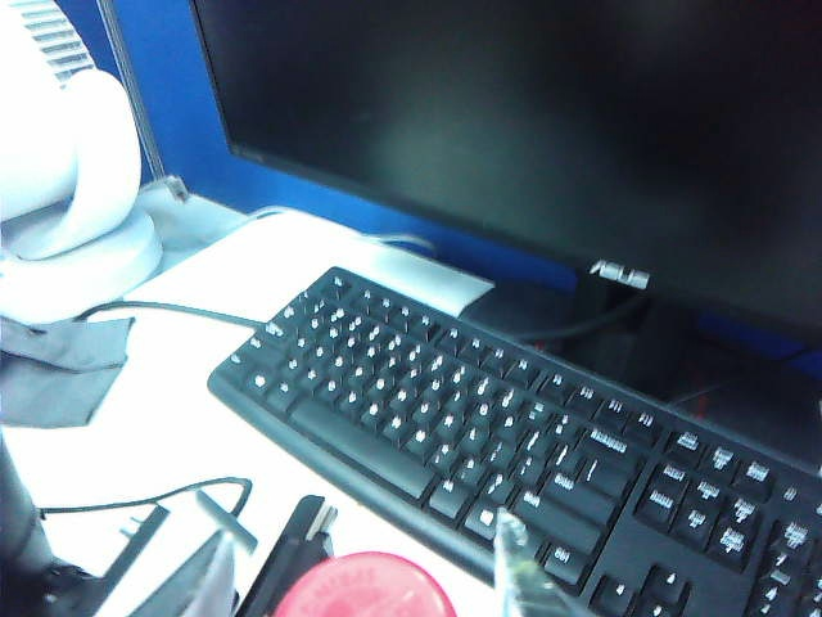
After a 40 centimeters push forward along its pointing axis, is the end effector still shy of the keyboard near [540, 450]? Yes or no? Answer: no
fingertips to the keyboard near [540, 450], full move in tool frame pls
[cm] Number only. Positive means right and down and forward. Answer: (8.0, 18.2, 20.0)
